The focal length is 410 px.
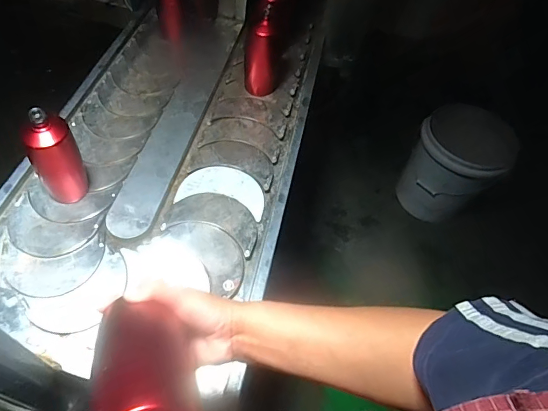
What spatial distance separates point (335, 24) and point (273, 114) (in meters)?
0.367

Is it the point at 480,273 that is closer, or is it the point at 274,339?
the point at 274,339

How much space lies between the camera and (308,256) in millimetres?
1612

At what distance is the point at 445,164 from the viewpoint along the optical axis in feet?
5.144

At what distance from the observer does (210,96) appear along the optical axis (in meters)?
0.977

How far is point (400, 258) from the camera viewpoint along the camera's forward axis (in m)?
1.699

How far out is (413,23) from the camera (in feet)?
5.157

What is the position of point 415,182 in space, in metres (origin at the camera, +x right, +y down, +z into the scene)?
(0.543, -0.090, 1.683)

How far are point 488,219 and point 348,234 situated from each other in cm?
49.6

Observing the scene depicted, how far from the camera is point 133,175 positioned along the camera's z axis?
82.4 centimetres

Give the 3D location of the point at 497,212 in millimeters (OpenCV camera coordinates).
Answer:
(793, 24, 1595)

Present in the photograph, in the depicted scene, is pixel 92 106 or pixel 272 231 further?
pixel 92 106

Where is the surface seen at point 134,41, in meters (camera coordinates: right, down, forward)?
(-0.376, -0.442, 1.071)

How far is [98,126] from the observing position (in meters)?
0.893

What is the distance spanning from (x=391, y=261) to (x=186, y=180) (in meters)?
1.085

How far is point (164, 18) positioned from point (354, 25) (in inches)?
20.20

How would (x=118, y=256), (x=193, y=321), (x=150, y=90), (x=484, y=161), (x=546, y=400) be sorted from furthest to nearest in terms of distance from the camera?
(x=484, y=161) → (x=150, y=90) → (x=118, y=256) → (x=193, y=321) → (x=546, y=400)

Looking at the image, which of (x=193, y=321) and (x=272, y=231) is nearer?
(x=193, y=321)

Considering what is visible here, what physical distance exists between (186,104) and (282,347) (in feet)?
2.337

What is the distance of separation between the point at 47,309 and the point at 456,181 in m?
1.412

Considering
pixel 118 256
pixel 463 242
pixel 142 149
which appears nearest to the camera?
pixel 118 256

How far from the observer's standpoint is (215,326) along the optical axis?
0.391 m

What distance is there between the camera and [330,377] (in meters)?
0.379
